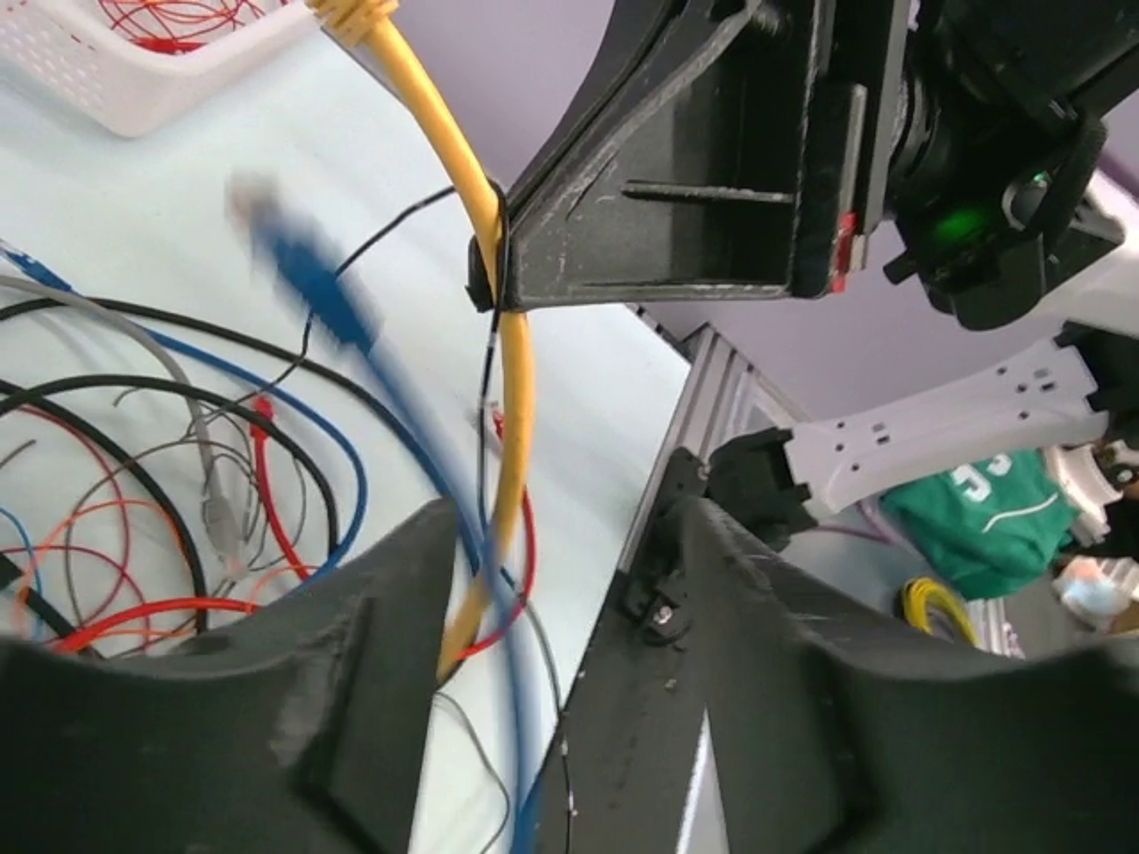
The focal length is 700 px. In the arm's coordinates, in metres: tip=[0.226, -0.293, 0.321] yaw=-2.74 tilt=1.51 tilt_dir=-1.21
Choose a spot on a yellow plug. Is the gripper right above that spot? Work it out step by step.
Yellow plug: pixel (349, 27)
Going straight down, the gripper lands at: (234, 752)
Error right in the picture ≈ -0.073 m (measured parallel to the ground, though from here the point appears right of the landing spot)
Error up in the picture ≈ 0.048 m
Picture right, in the arm's axes = (cos(yaw), sin(yaw)) = (cos(-2.74), sin(-2.74)) = (-0.920, -0.391)
Picture up, in the arm's axes = (-sin(yaw), cos(yaw)) = (0.391, -0.920)
Move = error right * picture right + error up * picture up = -0.073 * (-0.920, -0.391) + 0.048 * (0.391, -0.920) = (0.086, -0.016) m
New position = tip + move = (0.226, -0.293) + (0.086, -0.016) = (0.312, -0.309) m
Distance to move = sqrt(0.086^2 + (-0.016)^2) = 0.087 m
Lined up (within 0.02 m)? 0.087 >= 0.02, so no
